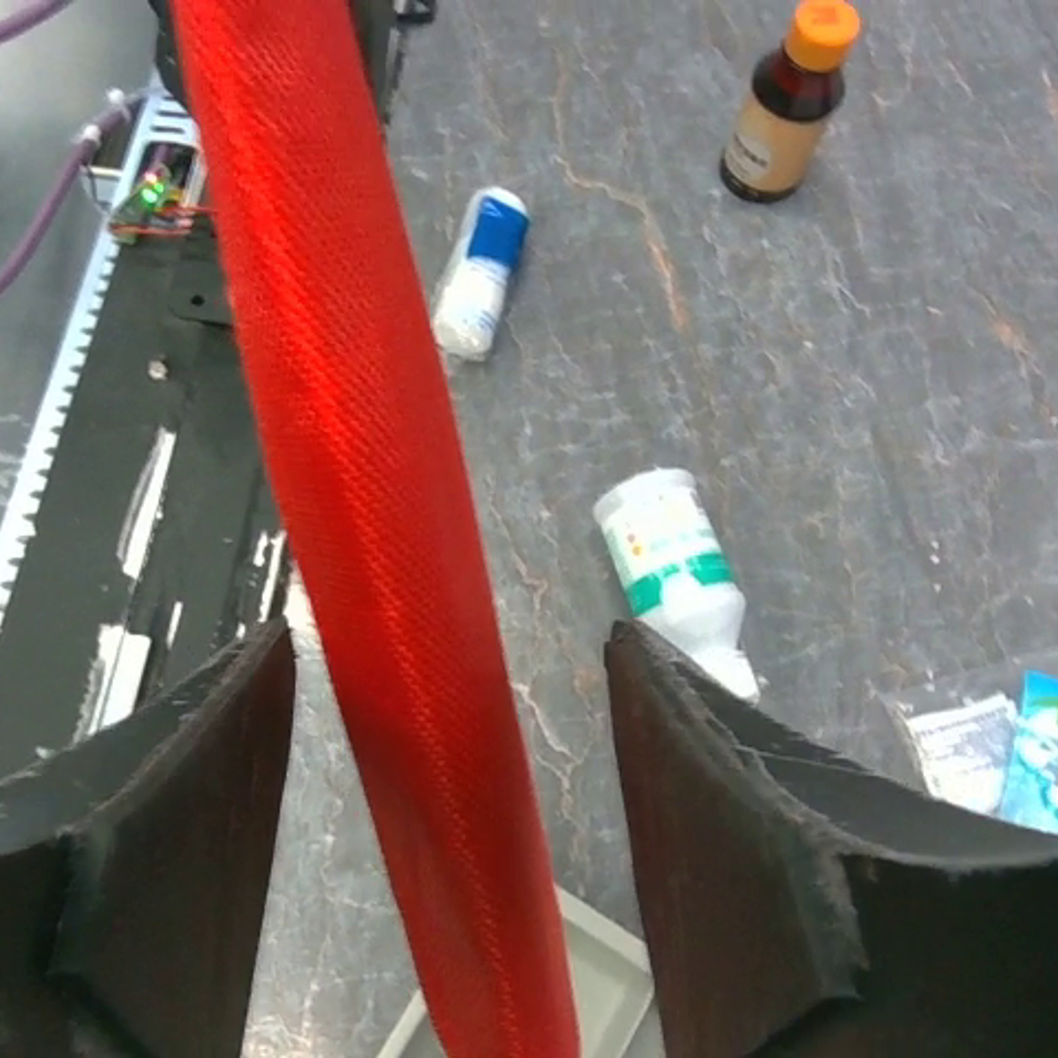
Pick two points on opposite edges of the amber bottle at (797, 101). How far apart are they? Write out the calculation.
Real size ≈ 3.9 cm
Opposite edges: (752, 83), (829, 114)
Size in pixels = sqrt((829 - 752)^2 + (114 - 83)^2) = 83 px
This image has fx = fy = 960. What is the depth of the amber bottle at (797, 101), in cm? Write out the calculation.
Depth = focal length * real size / size in pixels = 960 * 3.9 / 83 = 45.1 cm
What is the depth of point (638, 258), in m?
0.492
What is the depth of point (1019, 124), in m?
0.530
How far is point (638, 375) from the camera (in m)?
0.468
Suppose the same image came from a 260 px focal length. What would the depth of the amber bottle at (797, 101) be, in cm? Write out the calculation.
Depth = focal length * real size / size in pixels = 260 * 3.9 / 83 = 12.2 cm
